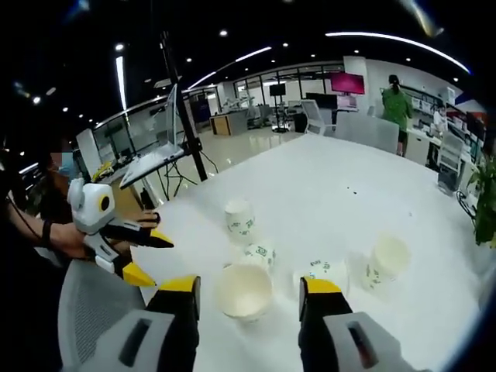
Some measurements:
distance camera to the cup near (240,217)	31.7 centimeters
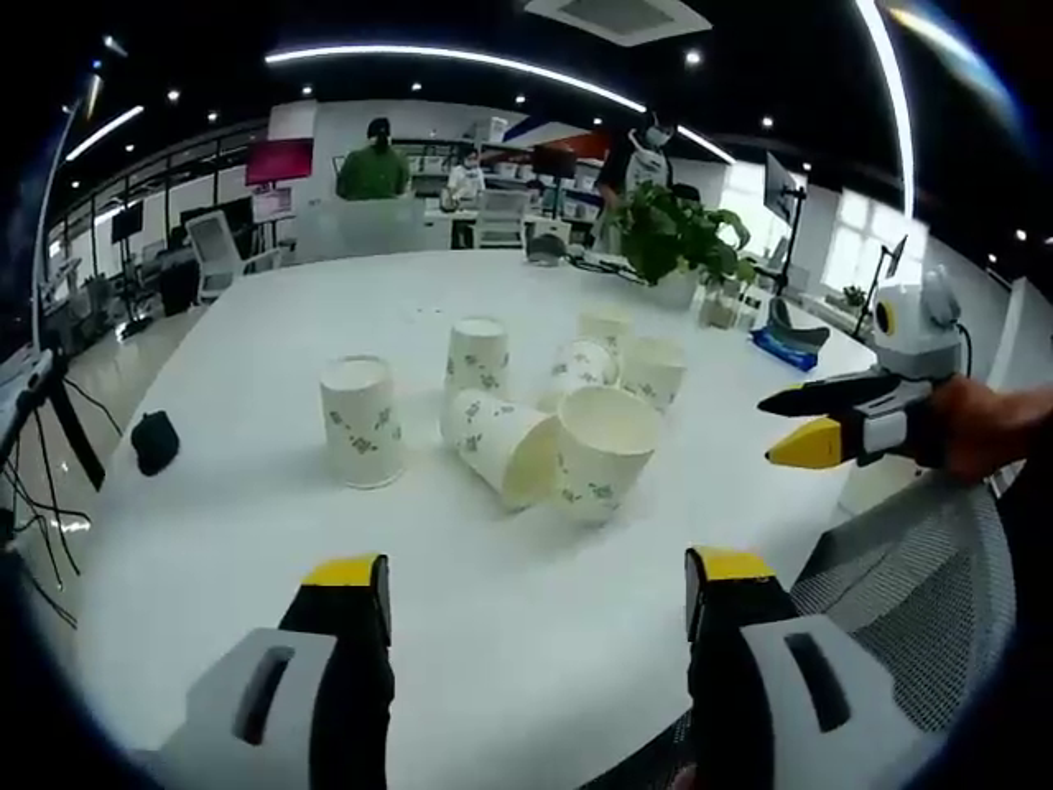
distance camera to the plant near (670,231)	66.3 centimeters
